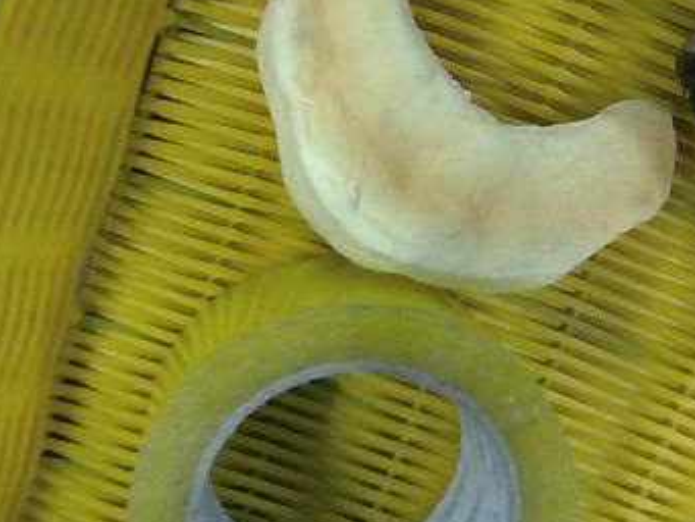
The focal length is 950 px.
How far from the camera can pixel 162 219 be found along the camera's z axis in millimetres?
262

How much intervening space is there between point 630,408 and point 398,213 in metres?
0.112

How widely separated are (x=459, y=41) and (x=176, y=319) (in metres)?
0.110

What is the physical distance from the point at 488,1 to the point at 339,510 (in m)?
0.153

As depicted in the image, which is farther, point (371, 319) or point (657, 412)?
point (657, 412)

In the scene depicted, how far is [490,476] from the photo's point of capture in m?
0.251

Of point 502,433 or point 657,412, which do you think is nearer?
point 502,433

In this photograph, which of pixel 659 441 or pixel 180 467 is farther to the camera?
pixel 659 441

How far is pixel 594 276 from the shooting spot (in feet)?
0.920

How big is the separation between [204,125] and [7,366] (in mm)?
83

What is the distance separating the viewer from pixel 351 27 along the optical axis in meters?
0.220

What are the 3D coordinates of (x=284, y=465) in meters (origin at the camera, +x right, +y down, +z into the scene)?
(-0.019, 0.061, 0.283)

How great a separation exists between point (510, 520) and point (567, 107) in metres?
0.111

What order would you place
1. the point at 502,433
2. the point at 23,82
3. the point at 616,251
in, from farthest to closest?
the point at 616,251 > the point at 502,433 > the point at 23,82

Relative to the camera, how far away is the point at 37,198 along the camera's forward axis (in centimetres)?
22.8

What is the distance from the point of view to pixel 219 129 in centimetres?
25.7

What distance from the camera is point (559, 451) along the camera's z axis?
0.235 meters

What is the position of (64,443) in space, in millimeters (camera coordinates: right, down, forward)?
(-82, 53, 270)

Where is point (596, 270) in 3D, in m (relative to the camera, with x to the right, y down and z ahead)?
(0.070, 0.003, 0.279)

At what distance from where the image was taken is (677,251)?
11.03 inches

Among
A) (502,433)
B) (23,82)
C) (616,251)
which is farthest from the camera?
(616,251)

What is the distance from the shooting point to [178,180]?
0.261 metres

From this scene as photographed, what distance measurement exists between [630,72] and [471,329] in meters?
0.091
